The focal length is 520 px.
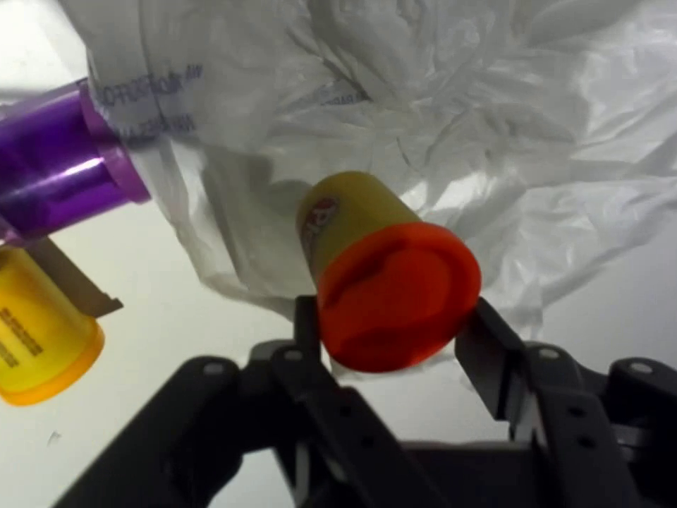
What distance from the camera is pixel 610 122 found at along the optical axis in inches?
11.17

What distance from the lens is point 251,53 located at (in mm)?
203

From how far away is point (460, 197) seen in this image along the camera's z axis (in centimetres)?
28.0

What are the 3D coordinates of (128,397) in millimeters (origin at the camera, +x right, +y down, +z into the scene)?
(-129, 88, 308)

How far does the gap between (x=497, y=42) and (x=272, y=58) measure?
101 millimetres

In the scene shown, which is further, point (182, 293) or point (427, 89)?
point (182, 293)

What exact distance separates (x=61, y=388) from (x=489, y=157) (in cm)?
23.2

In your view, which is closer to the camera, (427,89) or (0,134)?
(0,134)

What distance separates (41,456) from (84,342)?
0.503ft

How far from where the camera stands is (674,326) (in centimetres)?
45.3

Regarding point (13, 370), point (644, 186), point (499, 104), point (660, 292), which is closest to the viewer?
point (13, 370)

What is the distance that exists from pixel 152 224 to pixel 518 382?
0.586ft

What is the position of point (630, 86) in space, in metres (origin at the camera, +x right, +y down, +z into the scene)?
(0.145, -0.084, 0.271)

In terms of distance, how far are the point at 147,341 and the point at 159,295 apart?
0.035 metres

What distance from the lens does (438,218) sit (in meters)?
0.282

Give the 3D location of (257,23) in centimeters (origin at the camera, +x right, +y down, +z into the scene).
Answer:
(-3.2, -8.9, 19.8)

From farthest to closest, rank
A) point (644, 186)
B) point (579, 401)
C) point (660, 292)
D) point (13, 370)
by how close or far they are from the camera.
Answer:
point (660, 292) > point (644, 186) > point (13, 370) > point (579, 401)

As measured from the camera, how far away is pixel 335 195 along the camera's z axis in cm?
17.3

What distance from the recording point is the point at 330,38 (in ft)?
0.691

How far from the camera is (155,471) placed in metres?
0.084

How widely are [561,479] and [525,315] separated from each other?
29.6 cm

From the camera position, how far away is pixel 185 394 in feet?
0.346

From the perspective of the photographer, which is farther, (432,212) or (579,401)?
(432,212)
